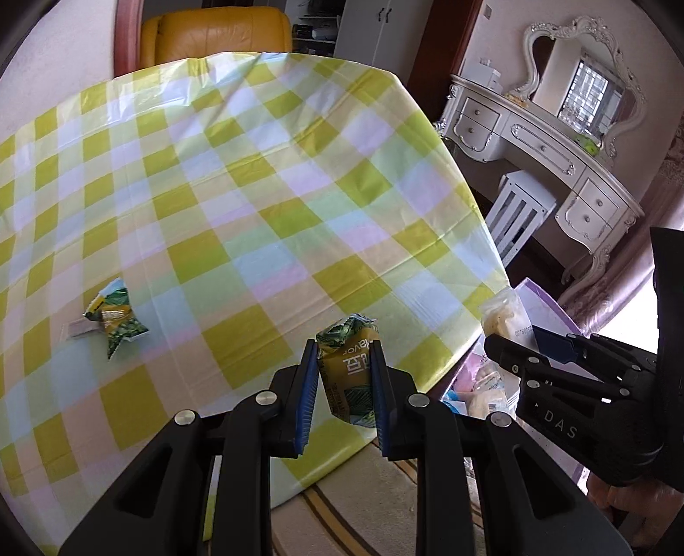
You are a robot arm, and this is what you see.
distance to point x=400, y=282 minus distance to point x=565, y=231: -67.4 cm
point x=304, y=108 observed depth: 37.3 cm
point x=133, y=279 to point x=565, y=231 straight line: 148.7 cm
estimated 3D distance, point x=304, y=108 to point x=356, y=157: 14.1 cm
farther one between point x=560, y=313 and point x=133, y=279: point x=560, y=313
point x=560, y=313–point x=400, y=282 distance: 32.1 cm
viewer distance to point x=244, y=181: 32.3 cm
